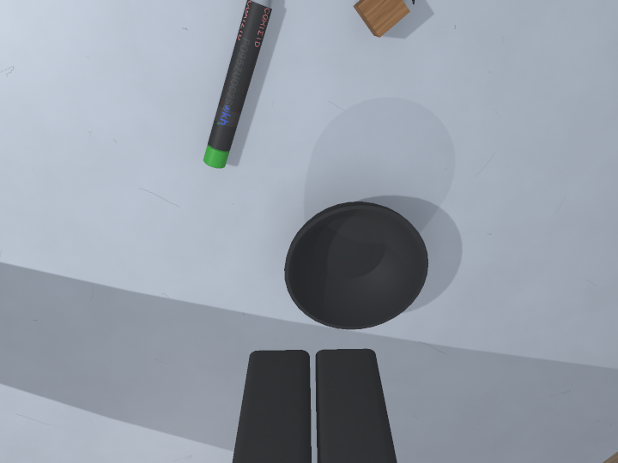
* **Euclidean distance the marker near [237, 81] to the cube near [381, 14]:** 4.1 in
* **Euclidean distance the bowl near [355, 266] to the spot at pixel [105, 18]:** 10.4 in
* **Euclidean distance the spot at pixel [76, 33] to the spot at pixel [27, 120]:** 3.0 in
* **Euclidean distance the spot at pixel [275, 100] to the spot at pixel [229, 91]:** 1.4 in
